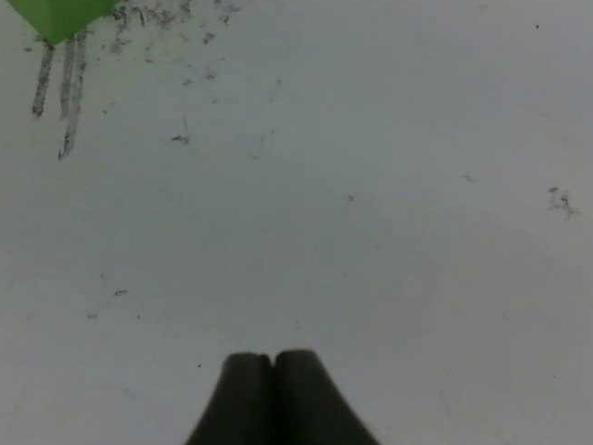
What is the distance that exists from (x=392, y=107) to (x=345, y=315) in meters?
0.098

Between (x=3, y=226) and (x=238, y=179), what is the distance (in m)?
0.092

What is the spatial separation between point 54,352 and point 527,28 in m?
0.257

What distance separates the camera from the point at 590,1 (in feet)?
1.338

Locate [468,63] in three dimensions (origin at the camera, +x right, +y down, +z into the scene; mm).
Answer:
(76, -71, 377)

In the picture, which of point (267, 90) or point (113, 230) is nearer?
point (113, 230)

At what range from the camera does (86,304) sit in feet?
0.966

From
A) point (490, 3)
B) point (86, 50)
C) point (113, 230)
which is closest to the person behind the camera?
point (113, 230)

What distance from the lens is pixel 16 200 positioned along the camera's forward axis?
1.003 ft

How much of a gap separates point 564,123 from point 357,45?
9.6 centimetres

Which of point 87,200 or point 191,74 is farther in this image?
point 191,74

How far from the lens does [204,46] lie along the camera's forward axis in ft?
1.158

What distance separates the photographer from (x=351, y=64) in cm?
36.4

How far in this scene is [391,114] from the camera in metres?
0.356

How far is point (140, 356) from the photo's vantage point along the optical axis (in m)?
0.291

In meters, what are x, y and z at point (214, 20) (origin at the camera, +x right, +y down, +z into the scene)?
(-0.036, -0.088, 0.360)

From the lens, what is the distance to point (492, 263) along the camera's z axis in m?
0.335

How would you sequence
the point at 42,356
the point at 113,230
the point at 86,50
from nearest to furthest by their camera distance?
the point at 42,356 → the point at 113,230 → the point at 86,50

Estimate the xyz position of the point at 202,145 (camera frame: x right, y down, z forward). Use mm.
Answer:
(-38, -31, 332)

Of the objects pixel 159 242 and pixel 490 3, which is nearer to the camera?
pixel 159 242

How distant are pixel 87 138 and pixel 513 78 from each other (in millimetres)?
190

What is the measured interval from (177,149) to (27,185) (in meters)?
0.060

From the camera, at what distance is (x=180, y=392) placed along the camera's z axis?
0.946 feet
